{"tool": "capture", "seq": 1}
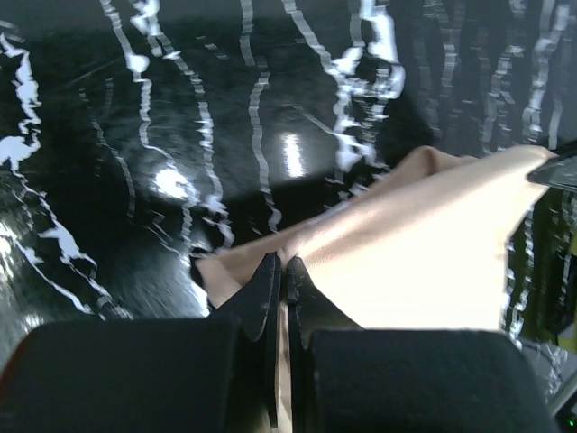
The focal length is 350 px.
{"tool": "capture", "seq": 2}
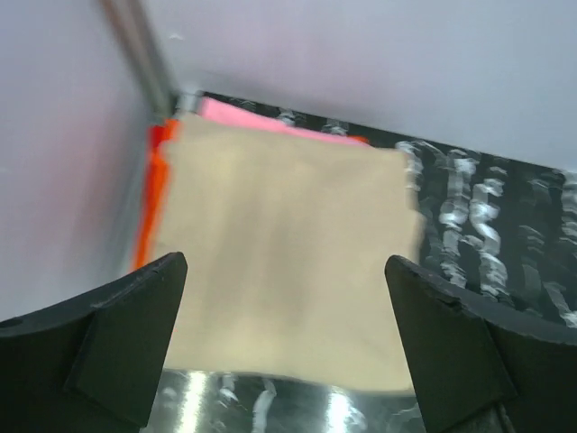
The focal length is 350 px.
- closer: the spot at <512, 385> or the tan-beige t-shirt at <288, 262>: spot at <512, 385>
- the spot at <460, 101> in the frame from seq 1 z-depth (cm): 25.8
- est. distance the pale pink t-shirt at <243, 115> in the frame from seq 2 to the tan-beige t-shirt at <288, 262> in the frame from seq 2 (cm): 17.6
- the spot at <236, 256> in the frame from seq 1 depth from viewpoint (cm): 17.8
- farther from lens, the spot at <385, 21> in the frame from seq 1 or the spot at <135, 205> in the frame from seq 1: spot at <385, 21> in the frame from seq 1
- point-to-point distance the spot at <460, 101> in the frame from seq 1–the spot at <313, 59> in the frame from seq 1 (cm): 13.5
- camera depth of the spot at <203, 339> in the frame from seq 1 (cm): 3.4
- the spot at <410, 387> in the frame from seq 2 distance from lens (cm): 27.4
